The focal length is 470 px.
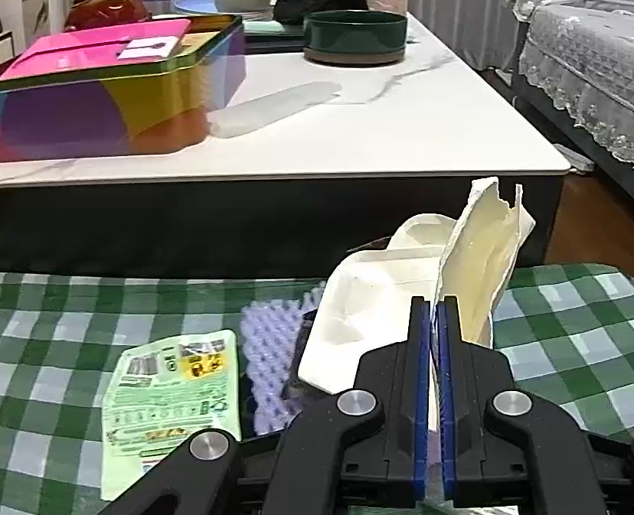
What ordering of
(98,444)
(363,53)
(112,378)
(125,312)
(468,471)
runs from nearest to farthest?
(468,471)
(98,444)
(112,378)
(125,312)
(363,53)

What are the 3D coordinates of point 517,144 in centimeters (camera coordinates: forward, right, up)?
(36.3, 16.8, 9.5)

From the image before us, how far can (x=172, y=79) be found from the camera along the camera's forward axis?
33.3cm

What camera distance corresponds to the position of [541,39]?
1321mm

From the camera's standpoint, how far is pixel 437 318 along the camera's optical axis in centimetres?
11.0

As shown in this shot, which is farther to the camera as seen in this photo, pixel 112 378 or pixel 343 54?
pixel 343 54

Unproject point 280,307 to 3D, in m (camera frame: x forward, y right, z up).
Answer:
(0.302, -0.024, -0.032)

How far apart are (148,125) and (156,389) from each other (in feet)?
0.64

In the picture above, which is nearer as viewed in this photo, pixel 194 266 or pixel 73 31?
pixel 194 266

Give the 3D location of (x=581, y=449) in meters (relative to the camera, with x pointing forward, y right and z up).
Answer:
(0.063, 0.040, -0.033)

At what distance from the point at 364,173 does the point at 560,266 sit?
19.9 cm

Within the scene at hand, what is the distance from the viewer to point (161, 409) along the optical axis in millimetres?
275

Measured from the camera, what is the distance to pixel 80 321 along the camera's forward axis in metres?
0.36

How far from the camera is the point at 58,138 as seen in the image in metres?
0.36

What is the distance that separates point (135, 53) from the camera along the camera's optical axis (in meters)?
0.38

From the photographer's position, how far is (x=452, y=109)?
17.06 inches

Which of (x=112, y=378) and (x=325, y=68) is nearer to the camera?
(x=112, y=378)

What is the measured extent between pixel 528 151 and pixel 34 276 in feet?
1.50

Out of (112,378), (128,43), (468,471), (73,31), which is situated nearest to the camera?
(468,471)

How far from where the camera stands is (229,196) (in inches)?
13.48

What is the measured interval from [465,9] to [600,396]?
2.10 metres

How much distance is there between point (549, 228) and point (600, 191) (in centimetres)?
93.0

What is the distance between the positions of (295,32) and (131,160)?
1.395 feet
